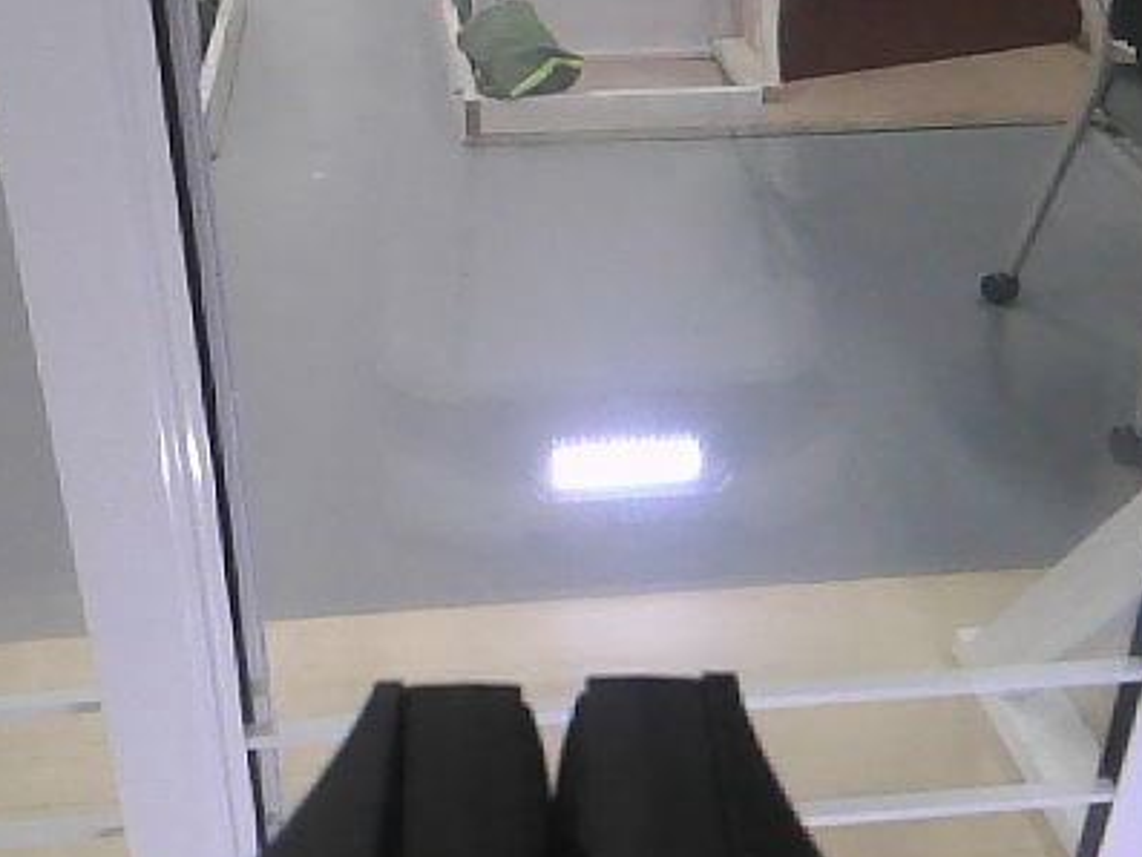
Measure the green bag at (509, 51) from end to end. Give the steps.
Actual span ≈ 4.9 cm
Endpoints: (475, 17), (550, 93)
Span in the image = √((550 - 475)² + (93 - 17)²) = 107 px
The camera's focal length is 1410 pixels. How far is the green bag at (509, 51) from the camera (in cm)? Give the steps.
Depth = focal length × actual span / span in the image = 1410 × 4.9 / 107 = 64.6 cm
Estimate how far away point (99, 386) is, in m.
0.703
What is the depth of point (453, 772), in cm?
9.9
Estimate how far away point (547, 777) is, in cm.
10.0
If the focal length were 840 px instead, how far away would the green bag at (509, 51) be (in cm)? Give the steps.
Depth = focal length × actual span / span in the image = 840 × 4.9 / 107 = 38.5 cm
